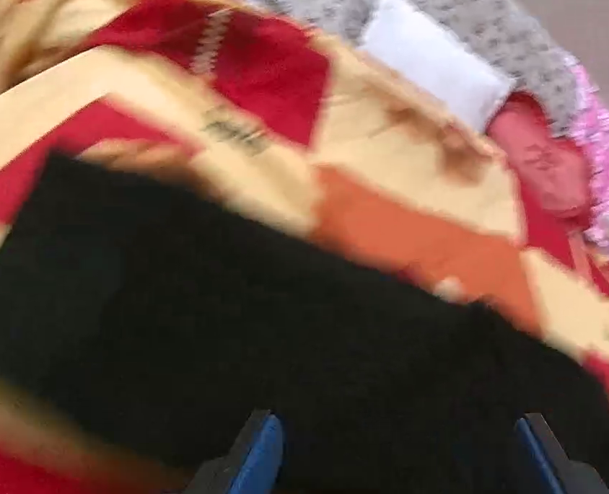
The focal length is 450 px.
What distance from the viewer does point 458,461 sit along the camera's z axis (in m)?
0.171

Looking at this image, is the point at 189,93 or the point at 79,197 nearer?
the point at 79,197

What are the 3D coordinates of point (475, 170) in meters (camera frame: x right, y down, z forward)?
(0.186, -0.090, 0.465)

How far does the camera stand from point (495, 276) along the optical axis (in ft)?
1.254

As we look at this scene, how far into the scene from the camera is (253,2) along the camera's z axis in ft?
2.958

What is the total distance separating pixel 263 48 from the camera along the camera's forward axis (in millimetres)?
409

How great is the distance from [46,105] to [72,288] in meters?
0.164

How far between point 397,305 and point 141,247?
130 mm

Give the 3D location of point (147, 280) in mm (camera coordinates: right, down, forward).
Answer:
(-60, 11, 162)

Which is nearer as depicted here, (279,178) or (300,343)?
(300,343)

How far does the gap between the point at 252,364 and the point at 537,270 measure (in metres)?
0.380

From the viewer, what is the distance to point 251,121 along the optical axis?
1.142ft

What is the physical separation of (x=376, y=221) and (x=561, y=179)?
0.925 m

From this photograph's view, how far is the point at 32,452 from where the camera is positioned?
0.108 meters

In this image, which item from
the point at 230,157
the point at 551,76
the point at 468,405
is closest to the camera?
the point at 468,405

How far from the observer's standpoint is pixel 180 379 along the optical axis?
0.465ft

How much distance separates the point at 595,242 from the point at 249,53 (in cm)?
107.3

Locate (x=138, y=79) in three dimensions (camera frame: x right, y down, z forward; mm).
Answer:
(-137, -135, 321)

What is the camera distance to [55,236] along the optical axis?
0.157 m

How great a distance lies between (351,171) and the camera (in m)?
0.390

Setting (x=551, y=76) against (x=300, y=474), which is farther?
(x=551, y=76)

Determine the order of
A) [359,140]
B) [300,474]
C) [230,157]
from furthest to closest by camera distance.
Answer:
[359,140]
[230,157]
[300,474]

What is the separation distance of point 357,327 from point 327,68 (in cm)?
31.2
